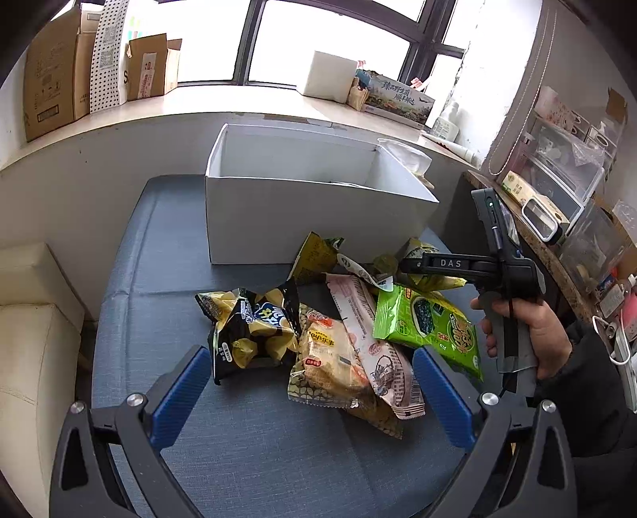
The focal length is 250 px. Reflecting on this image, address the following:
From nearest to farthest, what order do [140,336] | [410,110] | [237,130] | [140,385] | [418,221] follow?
[140,385] < [140,336] < [418,221] < [237,130] < [410,110]

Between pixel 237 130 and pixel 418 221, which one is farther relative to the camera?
pixel 237 130

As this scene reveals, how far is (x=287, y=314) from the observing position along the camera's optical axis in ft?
0.801

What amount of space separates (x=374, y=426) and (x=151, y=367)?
22.5 centimetres

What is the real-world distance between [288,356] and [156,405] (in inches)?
5.98

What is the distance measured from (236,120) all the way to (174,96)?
1.088ft

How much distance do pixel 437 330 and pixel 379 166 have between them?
0.329m

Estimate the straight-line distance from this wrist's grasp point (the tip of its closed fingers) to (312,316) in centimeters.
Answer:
9.6

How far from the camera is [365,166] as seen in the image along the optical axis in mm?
438

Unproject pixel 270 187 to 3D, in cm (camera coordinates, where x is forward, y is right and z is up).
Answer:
(22.6, -4.3, 8.6)

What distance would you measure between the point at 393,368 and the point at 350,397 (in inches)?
1.70

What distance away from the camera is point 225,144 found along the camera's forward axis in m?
0.350

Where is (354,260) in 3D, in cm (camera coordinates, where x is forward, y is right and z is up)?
(34.1, 5.7, 2.2)

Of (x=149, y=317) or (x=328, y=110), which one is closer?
(x=149, y=317)

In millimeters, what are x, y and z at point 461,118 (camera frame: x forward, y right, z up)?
(633, 533, 572)

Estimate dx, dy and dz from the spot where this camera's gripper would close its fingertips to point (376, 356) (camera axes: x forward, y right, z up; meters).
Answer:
(0.071, 0.054, -0.035)

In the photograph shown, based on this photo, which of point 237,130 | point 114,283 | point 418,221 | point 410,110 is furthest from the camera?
point 410,110

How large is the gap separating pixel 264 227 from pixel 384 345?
174mm

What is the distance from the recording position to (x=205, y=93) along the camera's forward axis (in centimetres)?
49.5

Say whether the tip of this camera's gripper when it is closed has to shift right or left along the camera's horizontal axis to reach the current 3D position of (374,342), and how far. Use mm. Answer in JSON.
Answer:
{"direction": "right", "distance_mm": 54}

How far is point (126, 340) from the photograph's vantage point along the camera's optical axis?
0.634 ft

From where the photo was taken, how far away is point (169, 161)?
38.6 cm

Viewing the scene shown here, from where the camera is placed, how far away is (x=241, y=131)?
341 mm

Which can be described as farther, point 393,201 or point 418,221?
point 418,221

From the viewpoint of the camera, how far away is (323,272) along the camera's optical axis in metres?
0.295

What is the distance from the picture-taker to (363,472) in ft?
0.556

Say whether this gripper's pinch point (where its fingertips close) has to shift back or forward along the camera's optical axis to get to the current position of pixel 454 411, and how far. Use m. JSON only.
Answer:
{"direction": "back", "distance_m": 0.063}
